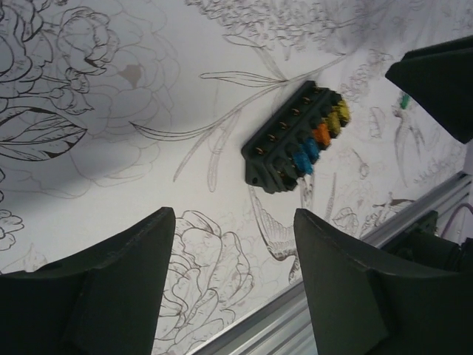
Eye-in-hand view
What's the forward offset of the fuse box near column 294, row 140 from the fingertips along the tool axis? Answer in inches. 3.3 inches
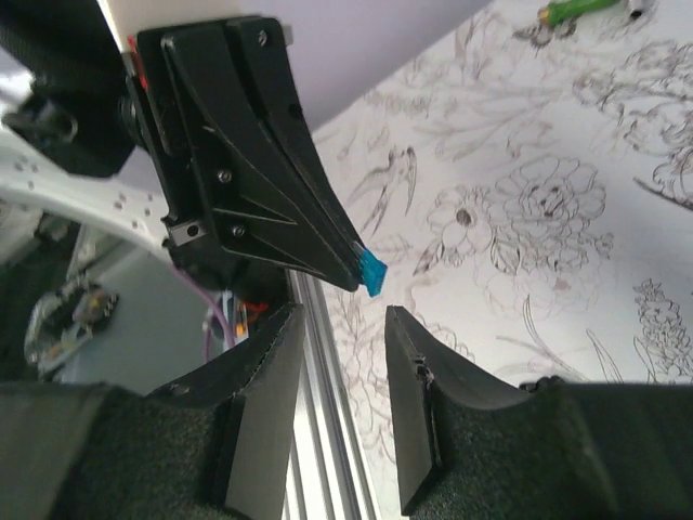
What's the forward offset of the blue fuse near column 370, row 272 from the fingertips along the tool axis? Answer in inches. 1.0 inches
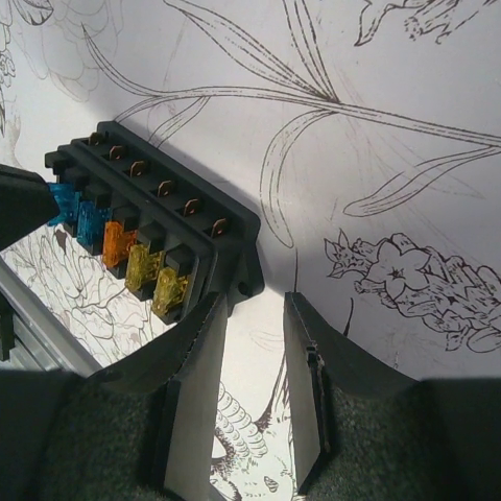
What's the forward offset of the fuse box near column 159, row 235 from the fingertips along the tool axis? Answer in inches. 0.7 inches
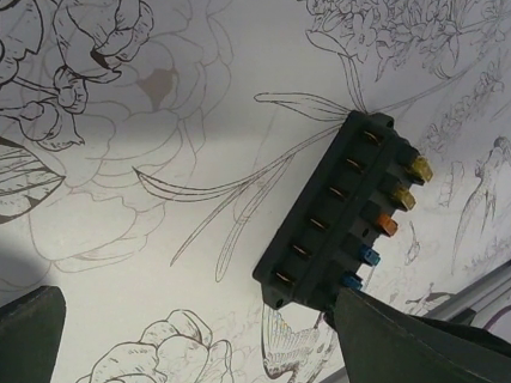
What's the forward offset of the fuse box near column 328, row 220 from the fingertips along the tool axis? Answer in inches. 2.6 inches
